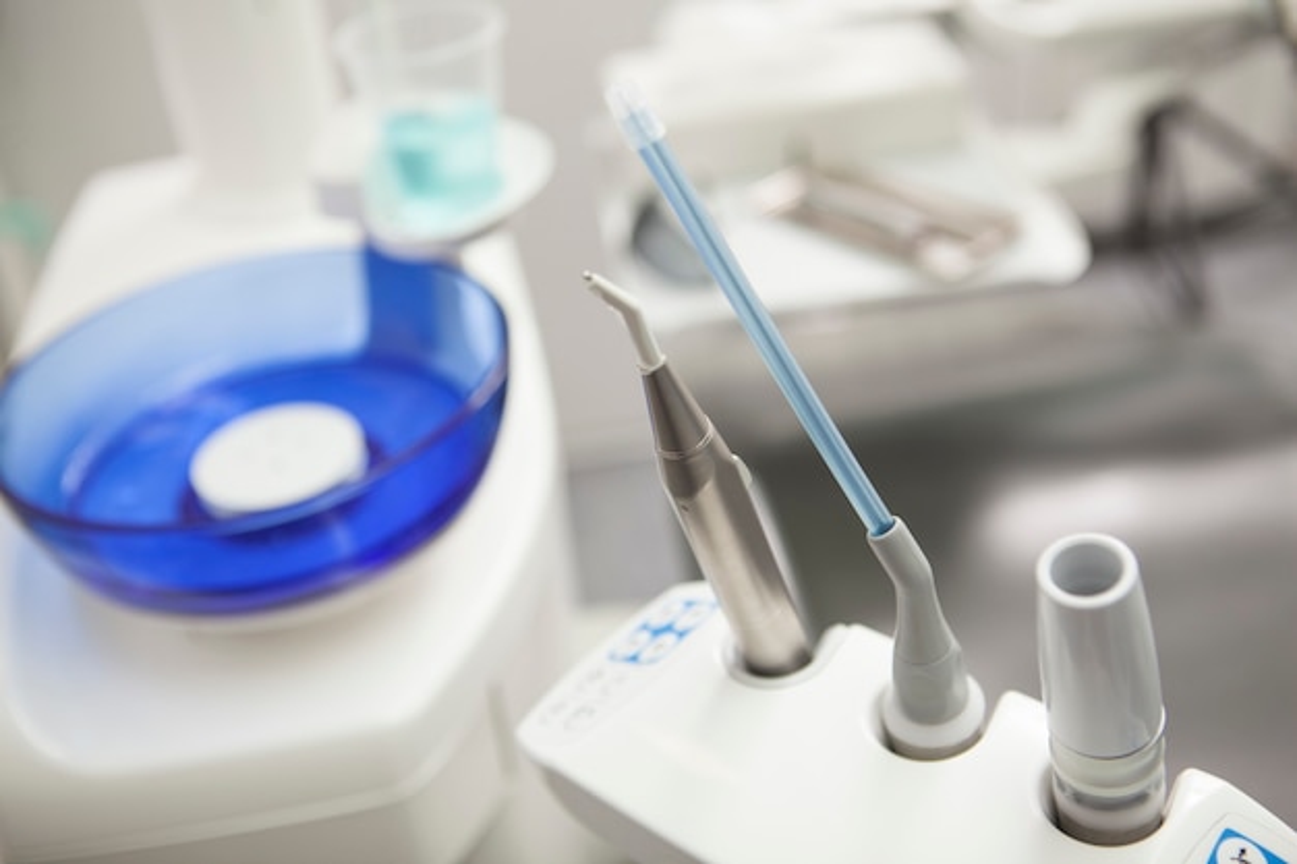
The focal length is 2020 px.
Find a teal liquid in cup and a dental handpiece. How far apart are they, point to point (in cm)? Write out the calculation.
Teal liquid in cup: pixel (436, 164), depth: about 87.4 cm
Dental handpiece: pixel (713, 506), depth: about 55.3 cm
Difference across the image: about 17.5 cm
Depth difference = 87.4 - 55.3 = 32.1 cm
Distance = sqrt(difference across the image^2 + depth difference^2) = sqrt(17.5^2 + 32.1^2) = 36.6 cm
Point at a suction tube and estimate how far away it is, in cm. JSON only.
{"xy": [1099, 693], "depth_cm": 50.9}
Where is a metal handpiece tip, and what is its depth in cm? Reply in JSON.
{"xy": [630, 320], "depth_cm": 52.2}
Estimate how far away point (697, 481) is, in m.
0.546
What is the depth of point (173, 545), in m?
0.651
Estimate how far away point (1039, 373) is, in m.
1.183
